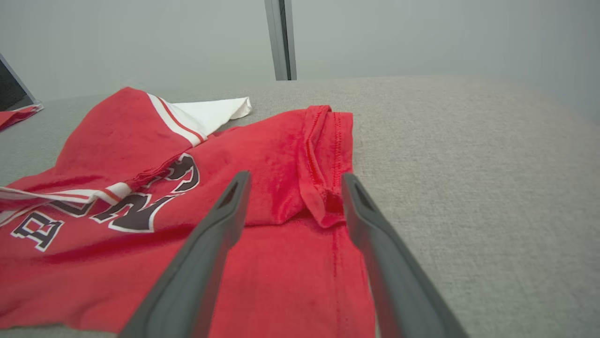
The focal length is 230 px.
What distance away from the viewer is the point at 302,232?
0.515 ft

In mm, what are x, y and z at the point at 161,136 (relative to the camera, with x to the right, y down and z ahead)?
(-128, -28, 211)

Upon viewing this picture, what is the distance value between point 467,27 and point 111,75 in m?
1.068

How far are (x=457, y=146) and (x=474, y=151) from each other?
0.56 inches

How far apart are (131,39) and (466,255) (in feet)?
2.980

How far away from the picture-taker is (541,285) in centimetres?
12.3

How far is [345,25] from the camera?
594mm

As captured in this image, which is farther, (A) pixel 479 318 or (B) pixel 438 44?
(B) pixel 438 44

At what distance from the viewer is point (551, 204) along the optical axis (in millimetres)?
161

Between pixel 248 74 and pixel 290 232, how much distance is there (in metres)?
0.646

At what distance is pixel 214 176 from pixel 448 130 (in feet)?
0.762

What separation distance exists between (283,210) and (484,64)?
74.4 centimetres

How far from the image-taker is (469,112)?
0.855 feet

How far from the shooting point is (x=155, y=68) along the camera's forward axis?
0.713m

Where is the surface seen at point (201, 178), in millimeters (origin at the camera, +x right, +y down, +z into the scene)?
(-78, 10, 182)

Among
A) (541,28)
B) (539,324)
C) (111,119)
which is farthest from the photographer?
(541,28)

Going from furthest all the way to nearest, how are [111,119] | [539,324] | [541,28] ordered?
[541,28]
[111,119]
[539,324]

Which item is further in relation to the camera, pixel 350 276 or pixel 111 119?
pixel 111 119

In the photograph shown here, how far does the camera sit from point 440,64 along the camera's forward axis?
622 mm

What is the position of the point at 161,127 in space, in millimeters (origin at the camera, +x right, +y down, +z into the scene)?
(-131, -36, 215)

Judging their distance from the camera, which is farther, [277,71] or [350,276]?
[277,71]

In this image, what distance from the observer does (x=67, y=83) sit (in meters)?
0.780

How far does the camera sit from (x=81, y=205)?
0.567 ft
